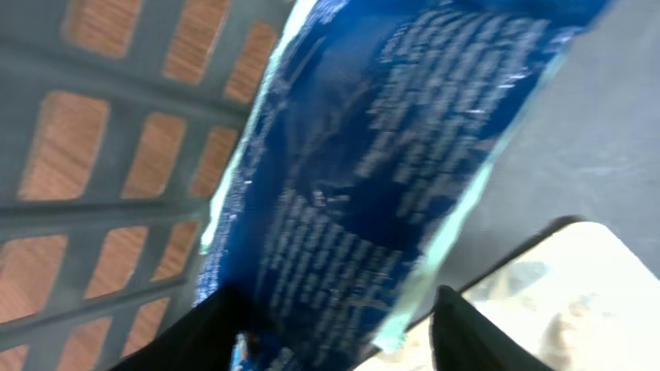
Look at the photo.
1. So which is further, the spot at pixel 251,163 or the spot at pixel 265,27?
The spot at pixel 265,27
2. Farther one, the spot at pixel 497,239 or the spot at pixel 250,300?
The spot at pixel 497,239
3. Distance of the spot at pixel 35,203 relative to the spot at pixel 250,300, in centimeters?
Approx. 5.4 cm
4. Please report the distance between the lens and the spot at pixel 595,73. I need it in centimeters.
Approx. 10.3 cm
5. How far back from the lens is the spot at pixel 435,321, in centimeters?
Approx. 8.1 cm
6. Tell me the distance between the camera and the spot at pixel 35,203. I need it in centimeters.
Approx. 7.5 cm
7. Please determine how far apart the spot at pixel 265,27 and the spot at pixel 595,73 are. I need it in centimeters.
Approx. 10.4 cm
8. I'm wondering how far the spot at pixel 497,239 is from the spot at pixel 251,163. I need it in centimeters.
Approx. 8.4 cm
